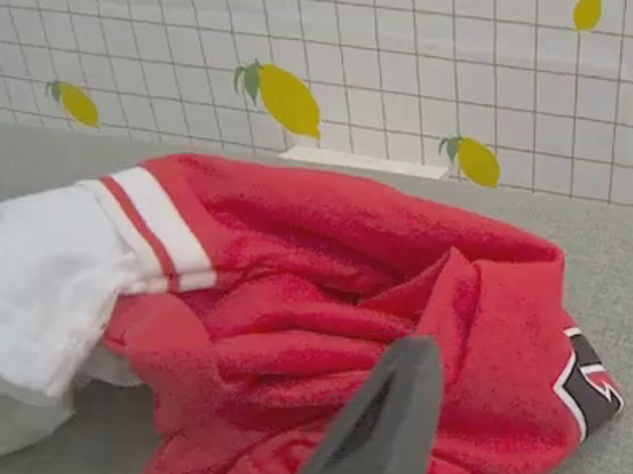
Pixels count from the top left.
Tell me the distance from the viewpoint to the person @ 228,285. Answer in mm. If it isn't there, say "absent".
absent
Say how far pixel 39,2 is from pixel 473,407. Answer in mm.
1128
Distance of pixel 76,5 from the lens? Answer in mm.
1185
